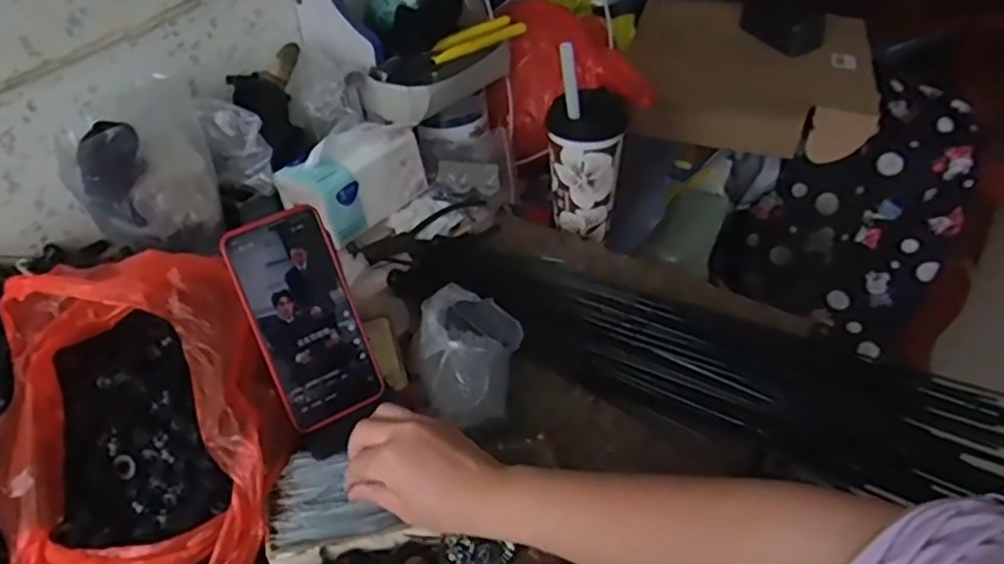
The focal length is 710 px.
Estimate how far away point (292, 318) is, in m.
0.543
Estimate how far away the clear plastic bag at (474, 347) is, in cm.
61.2
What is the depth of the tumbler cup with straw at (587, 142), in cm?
79.4
